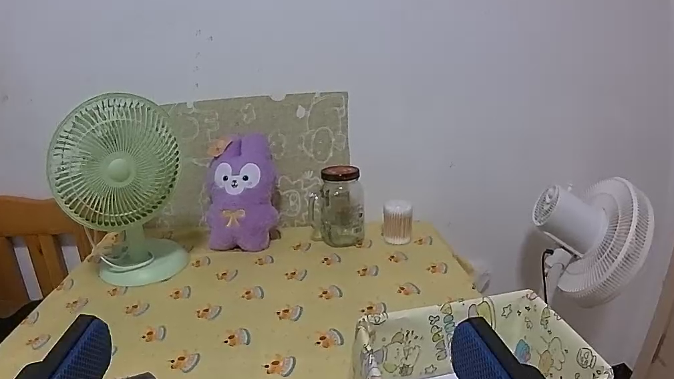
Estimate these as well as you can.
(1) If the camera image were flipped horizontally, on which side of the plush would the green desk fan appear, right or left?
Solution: right
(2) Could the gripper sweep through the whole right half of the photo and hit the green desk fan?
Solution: no
